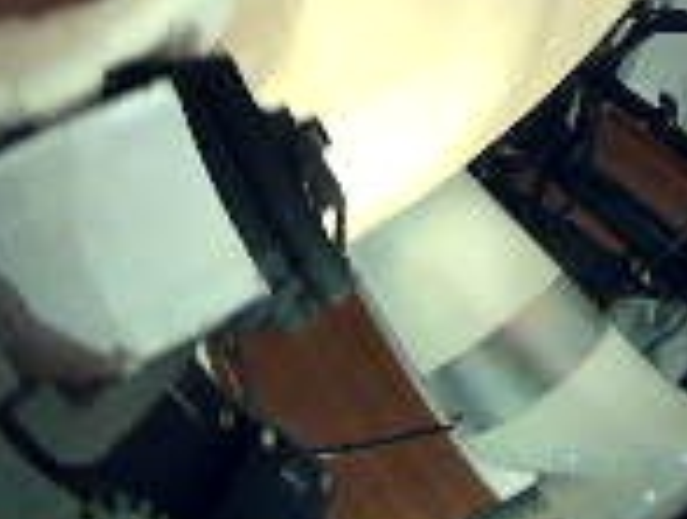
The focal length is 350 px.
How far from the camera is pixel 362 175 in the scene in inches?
5.30

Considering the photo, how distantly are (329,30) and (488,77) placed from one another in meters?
0.085

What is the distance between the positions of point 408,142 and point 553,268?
122 millimetres

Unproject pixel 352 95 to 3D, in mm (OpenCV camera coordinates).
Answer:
(3, -43, 93)

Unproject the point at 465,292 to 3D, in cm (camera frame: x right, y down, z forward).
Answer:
(5.7, 2.0, 18.8)

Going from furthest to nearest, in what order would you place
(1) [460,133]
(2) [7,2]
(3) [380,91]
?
1. (1) [460,133]
2. (3) [380,91]
3. (2) [7,2]

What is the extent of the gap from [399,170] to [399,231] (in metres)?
0.061

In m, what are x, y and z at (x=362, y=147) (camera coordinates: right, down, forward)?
(0.006, -0.036, 0.118)

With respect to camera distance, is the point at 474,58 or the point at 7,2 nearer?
the point at 7,2

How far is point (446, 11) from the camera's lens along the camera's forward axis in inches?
3.24

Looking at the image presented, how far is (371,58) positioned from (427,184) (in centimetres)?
10.1

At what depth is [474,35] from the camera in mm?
99

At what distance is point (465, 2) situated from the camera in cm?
8.3

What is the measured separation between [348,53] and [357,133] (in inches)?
1.32

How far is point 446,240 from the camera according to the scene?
0.196m

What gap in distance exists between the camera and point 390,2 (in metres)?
0.069

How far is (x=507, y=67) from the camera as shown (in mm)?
129

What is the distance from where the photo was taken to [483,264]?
0.624ft

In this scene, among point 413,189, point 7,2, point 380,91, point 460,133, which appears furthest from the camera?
point 413,189

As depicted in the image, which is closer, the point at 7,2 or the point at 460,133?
the point at 7,2

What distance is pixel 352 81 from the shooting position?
88mm

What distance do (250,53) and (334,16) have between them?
0.070 ft
